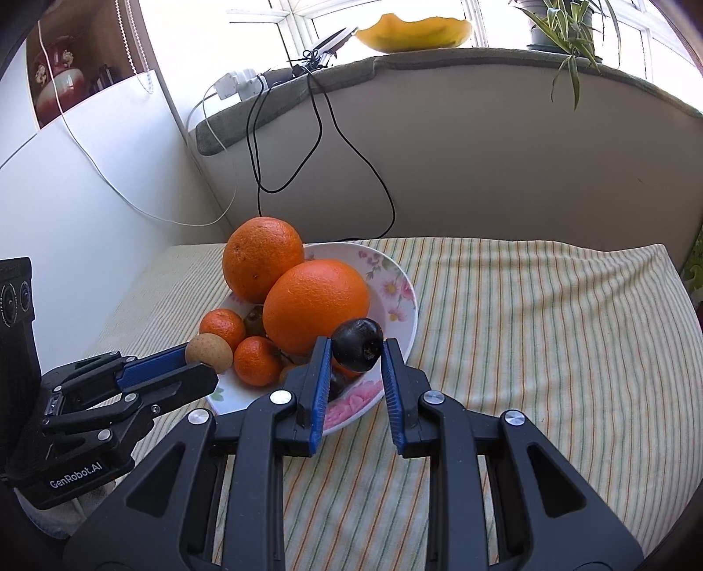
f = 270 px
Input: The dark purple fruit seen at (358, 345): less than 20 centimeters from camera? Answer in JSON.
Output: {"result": true}
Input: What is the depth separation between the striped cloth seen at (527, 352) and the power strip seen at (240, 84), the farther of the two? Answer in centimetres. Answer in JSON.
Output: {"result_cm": 22.9}
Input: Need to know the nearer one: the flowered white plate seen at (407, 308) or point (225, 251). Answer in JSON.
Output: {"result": "flowered white plate seen at (407, 308)"}
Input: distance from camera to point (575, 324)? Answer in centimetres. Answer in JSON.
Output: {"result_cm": 14.9}
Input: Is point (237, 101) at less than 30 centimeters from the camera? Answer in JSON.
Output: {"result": false}
